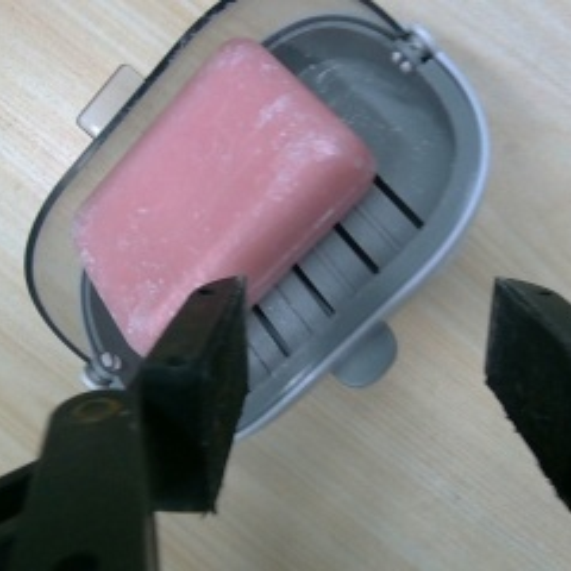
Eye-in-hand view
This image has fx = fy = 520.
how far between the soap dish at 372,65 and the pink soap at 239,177 Somewhere around 0.059m.
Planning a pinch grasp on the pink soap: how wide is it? I'd say 0.060m.
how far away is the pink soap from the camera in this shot Approximately 0.149m.
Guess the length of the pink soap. Around 0.089m, longest side.
